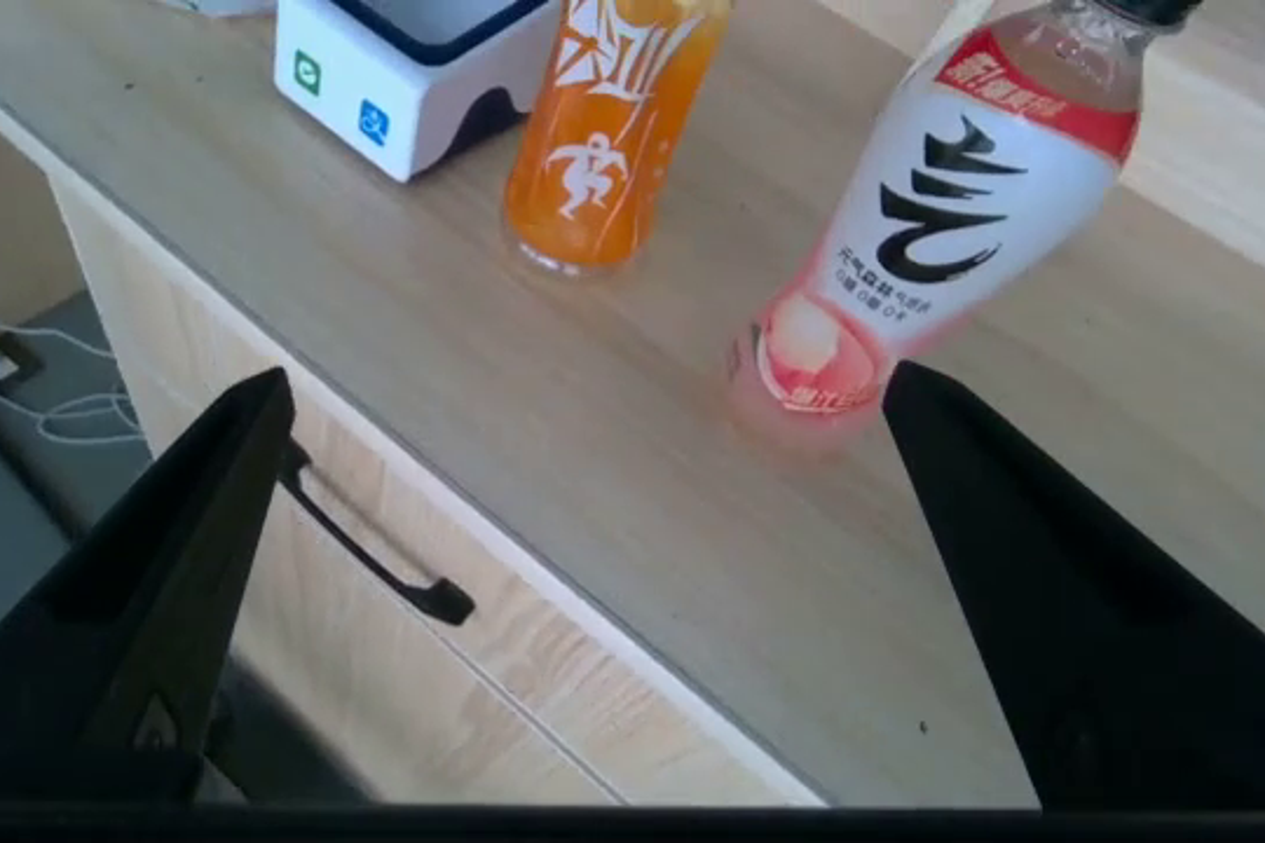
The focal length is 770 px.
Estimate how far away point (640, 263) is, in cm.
39.4
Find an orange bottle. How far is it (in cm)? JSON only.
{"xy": [631, 50], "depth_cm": 26.3}
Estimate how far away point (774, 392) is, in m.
0.30
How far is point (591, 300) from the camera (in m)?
0.38
